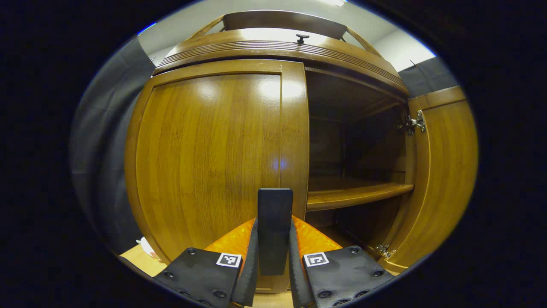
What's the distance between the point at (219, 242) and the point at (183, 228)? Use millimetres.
108 mm

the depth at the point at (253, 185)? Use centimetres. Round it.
15 cm

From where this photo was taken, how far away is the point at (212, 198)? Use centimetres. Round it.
14 cm

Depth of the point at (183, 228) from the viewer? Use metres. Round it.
0.14 m

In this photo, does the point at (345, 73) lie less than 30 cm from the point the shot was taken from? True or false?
True

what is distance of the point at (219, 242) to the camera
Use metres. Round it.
0.08 m

